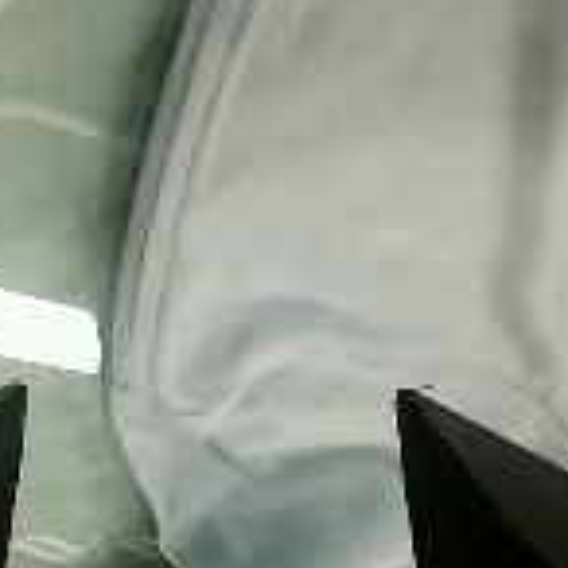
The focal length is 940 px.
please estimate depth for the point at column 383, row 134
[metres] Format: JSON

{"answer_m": 0.220}

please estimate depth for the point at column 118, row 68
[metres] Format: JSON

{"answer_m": 0.176}

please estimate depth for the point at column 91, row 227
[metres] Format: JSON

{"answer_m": 0.196}

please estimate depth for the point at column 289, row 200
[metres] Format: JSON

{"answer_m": 0.216}

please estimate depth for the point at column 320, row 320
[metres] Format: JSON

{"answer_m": 0.248}

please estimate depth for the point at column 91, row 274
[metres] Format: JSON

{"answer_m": 0.204}

